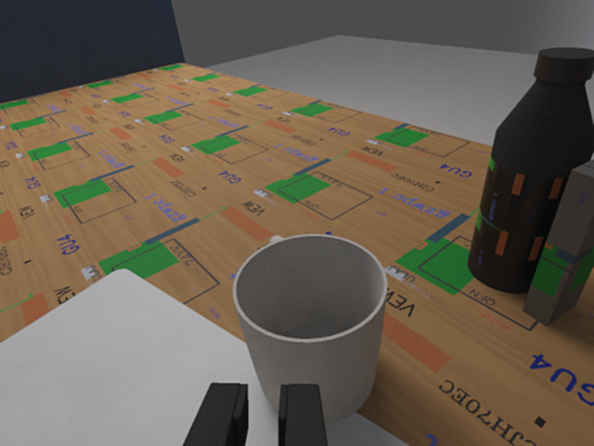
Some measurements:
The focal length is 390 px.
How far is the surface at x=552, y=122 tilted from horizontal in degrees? 64
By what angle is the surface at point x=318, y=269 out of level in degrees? 88
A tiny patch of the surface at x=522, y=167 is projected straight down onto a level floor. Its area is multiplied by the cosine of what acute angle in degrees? 90
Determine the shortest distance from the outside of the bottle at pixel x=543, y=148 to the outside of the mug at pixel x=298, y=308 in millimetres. 110
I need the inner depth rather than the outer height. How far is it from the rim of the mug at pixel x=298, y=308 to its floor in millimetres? 76
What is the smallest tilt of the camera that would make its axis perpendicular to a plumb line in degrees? 34
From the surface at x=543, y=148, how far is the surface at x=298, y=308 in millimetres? 186
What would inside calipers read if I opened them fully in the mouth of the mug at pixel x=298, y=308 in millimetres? 80
